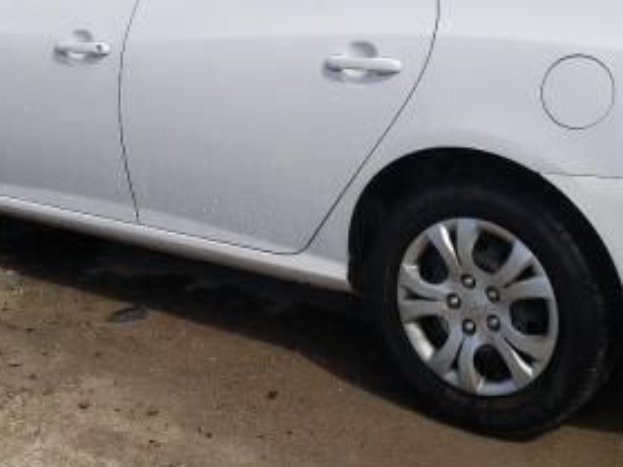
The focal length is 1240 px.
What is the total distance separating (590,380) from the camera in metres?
3.23

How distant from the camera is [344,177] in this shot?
11.5 feet

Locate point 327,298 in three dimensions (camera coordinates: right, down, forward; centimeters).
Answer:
(6, 23, 450)

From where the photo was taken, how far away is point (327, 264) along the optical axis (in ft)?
12.0

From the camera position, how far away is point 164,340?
415 cm

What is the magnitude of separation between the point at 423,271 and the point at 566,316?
446mm

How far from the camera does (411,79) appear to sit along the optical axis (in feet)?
10.8

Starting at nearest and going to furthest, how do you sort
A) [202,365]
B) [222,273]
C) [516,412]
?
[516,412]
[202,365]
[222,273]

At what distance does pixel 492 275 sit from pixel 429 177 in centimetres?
32

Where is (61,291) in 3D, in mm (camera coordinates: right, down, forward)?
(-901, 205, 4583)

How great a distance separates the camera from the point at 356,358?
3.99 metres

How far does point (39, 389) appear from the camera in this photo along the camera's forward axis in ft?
12.5

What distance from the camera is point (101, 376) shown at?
390 centimetres

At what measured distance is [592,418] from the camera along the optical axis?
3.55 metres

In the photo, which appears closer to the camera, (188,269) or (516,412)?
(516,412)

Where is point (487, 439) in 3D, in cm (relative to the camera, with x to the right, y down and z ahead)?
(48, 56, 343)

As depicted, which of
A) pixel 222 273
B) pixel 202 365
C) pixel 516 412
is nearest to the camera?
pixel 516 412

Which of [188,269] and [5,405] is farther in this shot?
[188,269]

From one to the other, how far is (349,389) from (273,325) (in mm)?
578

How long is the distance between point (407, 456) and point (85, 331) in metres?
1.35

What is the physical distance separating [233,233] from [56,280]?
1.12 m

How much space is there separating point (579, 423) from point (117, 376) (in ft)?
4.59

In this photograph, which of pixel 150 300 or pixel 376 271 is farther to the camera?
pixel 150 300
